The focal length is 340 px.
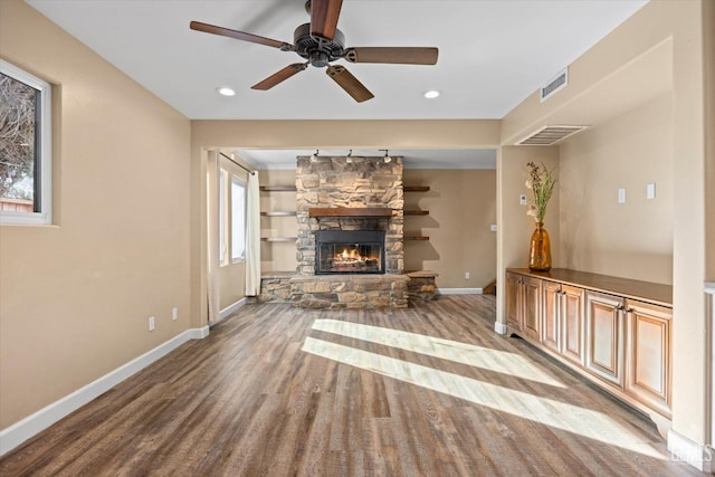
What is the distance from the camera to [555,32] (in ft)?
7.30

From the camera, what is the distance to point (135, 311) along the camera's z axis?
2.87 m

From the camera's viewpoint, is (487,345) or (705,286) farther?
(487,345)

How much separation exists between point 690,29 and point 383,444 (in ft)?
8.76

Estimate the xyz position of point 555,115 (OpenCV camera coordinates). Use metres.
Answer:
(1.75, -1.08, 2.97)

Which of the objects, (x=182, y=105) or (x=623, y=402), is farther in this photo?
(x=182, y=105)

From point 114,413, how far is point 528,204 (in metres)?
4.23

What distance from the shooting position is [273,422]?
2049mm

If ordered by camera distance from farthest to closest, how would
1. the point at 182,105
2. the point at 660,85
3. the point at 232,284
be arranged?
the point at 232,284, the point at 182,105, the point at 660,85

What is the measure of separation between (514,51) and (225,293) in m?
4.46

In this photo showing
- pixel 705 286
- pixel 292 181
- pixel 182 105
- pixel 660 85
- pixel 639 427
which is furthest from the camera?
pixel 292 181

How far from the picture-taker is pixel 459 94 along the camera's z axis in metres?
3.19

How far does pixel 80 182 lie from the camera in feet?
7.59

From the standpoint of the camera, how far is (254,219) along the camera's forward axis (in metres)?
5.75

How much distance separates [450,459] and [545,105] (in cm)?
291

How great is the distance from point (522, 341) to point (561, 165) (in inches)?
80.7

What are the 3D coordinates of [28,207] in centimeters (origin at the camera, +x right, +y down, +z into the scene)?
(-199, -19, 204)

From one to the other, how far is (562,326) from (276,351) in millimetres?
2604

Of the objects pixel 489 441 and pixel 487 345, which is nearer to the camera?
pixel 489 441

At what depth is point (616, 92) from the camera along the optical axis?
2.51 m

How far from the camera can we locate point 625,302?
2182 millimetres

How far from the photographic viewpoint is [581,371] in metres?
2.57

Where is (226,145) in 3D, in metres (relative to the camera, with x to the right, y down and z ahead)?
(-1.52, -1.07, 3.90)
